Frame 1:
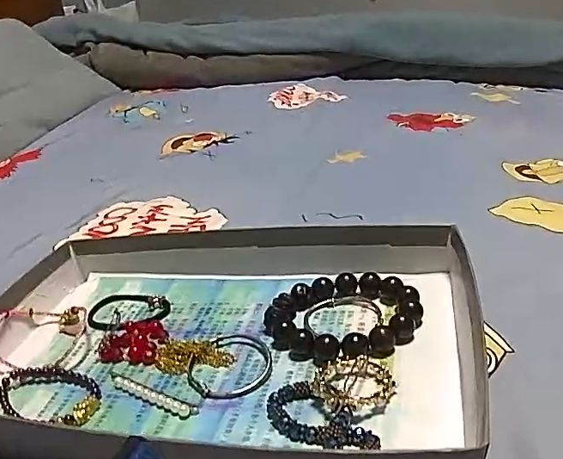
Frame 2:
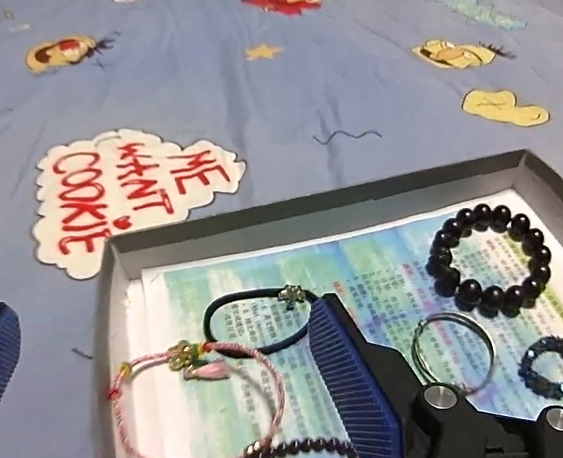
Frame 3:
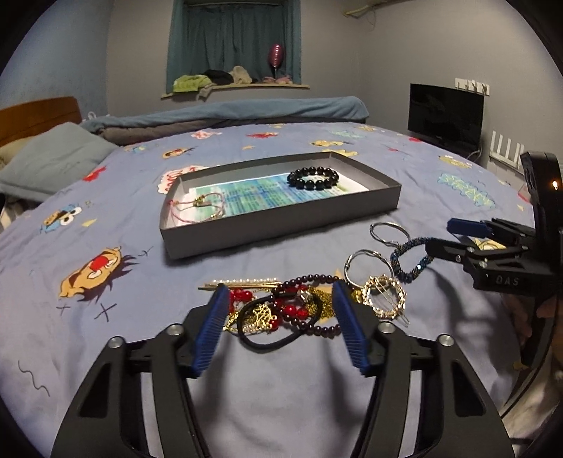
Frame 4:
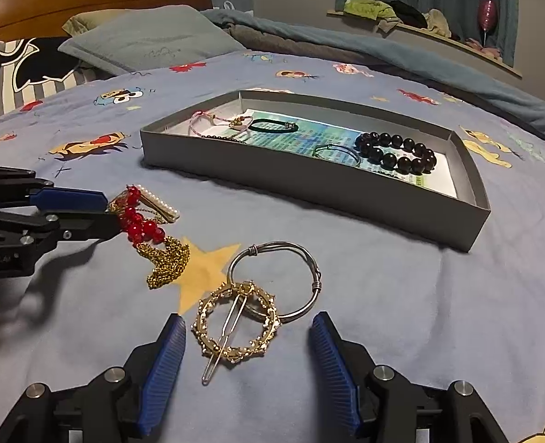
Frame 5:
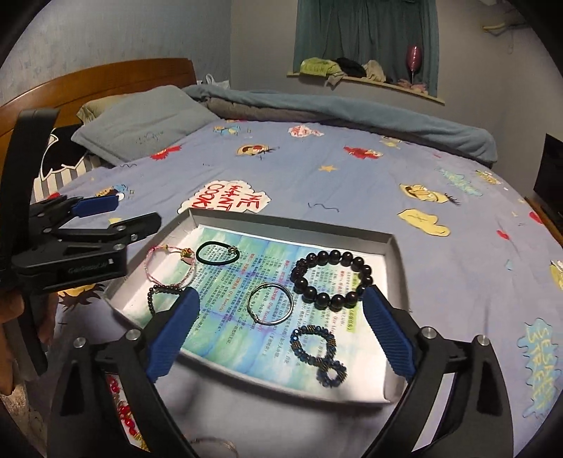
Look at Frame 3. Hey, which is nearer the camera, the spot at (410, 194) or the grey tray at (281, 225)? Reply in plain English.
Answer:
The nearer one is the grey tray at (281, 225).
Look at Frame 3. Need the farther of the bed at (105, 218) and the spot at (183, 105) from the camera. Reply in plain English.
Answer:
The spot at (183, 105) is the more distant one.
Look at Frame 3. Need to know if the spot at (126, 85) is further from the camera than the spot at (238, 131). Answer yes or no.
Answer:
yes
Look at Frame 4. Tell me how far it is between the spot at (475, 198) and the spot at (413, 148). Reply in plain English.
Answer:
About 0.132 meters.
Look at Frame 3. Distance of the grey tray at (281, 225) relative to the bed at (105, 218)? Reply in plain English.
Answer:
Estimated: 0.295 meters.
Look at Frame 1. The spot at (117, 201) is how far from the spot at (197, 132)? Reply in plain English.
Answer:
~0.283 meters
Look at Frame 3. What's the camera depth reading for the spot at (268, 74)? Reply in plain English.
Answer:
Its depth is about 2.318 meters.
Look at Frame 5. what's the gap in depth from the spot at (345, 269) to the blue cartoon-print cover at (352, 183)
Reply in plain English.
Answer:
About 0.194 meters.
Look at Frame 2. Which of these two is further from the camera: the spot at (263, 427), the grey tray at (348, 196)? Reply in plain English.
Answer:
The more distant is the grey tray at (348, 196).
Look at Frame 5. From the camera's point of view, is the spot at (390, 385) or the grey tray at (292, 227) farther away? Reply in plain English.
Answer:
My answer is the grey tray at (292, 227).
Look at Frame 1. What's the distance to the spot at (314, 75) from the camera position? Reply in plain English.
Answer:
I'd estimate 1.162 meters.
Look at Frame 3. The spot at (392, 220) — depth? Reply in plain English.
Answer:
0.244 meters, roughly.
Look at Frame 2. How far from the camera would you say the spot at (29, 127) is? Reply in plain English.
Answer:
Close to 0.360 meters.
